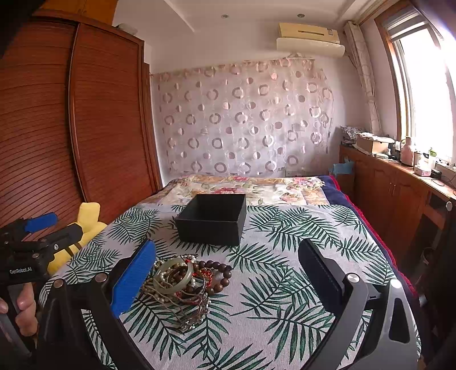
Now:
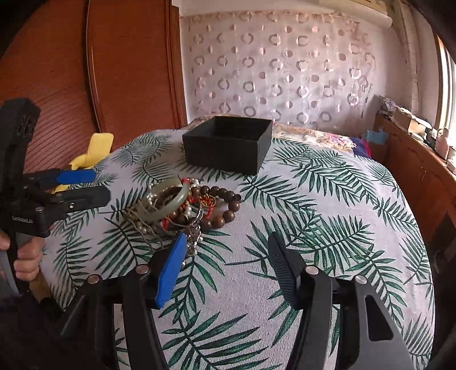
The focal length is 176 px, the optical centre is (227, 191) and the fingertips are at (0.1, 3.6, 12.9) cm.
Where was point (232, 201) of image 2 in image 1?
[225, 271]
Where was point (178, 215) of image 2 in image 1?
[187, 287]
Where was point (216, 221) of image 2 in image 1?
[217, 287]
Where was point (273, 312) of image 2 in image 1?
[270, 339]
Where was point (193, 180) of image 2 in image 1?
[190, 257]
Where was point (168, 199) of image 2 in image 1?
[176, 274]
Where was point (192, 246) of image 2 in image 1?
[205, 308]
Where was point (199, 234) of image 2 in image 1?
[208, 299]
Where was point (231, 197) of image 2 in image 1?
[223, 268]
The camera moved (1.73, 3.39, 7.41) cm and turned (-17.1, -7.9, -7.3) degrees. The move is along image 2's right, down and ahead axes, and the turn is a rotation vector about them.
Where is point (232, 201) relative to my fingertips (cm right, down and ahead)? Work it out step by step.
Match in image 1: (225, 271)
Lens distortion: too large to triangulate
Estimated depth ≈ 20.2 cm
Right of the camera = (x − centre x) × depth / focal length = (232 − 227) × 20.2 / 176 = 0.6 cm
Down from the camera = (y − centre y) × depth / focal length = (201 − 191) × 20.2 / 176 = 1.1 cm
Offset = (right, down, depth) − fingertips = (0.6, 1.1, 20.2) − (0.1, 3.6, 12.9) = (0.5, -2.5, 7.3) cm
Between the fingers? no
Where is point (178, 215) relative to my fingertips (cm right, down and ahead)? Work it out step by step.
Match in image 1: (187, 287)
Lens distortion: too large to triangulate
Estimated depth ≈ 19.2 cm
Right of the camera ≈ -5.5 cm
Down from the camera ≈ 2.7 cm
Offset = (right, down, depth) − fingertips = (-5.5, 2.7, 19.2) − (0.1, 3.6, 12.9) = (-5.6, -0.9, 6.3) cm
Between the fingers? no
